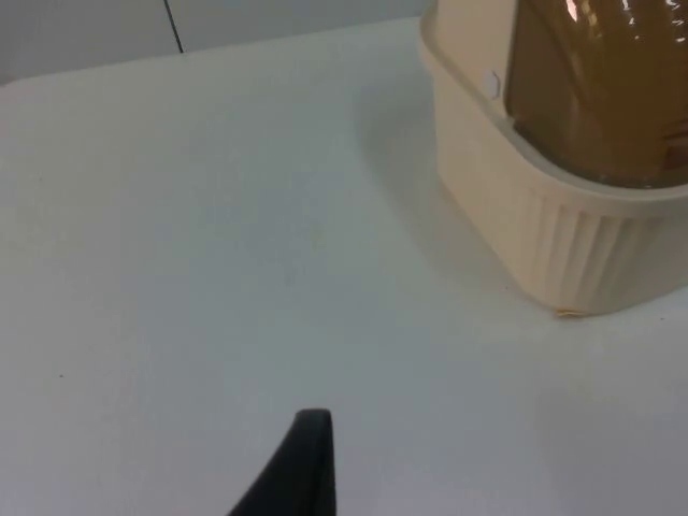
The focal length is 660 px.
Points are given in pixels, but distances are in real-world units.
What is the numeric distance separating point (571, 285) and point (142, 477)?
30.1 cm

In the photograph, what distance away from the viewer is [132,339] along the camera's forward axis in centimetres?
48.5

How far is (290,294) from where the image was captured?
0.502 m

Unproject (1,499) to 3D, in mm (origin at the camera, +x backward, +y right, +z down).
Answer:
(-410, -214, 142)

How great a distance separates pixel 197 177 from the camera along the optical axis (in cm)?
60.2

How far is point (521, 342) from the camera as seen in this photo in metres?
0.456

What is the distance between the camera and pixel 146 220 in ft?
1.867

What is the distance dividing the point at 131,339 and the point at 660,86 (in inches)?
14.99

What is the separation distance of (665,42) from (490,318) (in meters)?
0.207

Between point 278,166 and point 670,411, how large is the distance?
0.373 meters

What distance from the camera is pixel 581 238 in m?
0.398

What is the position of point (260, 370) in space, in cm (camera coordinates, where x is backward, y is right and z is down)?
(-45.8, -6.1, 7.0)

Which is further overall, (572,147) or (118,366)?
(118,366)

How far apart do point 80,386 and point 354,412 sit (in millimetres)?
193

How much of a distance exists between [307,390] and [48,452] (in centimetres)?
17.1

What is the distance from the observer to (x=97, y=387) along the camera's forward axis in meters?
0.460

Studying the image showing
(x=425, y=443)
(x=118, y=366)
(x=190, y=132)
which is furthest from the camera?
(x=190, y=132)

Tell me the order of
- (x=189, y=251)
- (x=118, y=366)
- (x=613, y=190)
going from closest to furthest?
(x=613, y=190) < (x=118, y=366) < (x=189, y=251)

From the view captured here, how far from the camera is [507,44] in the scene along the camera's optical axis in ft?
1.271

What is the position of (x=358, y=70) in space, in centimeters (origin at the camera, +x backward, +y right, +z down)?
(-69.4, 1.1, -20.9)

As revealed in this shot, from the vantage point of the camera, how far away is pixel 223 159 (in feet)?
2.021

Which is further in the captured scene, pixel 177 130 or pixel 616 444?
pixel 177 130
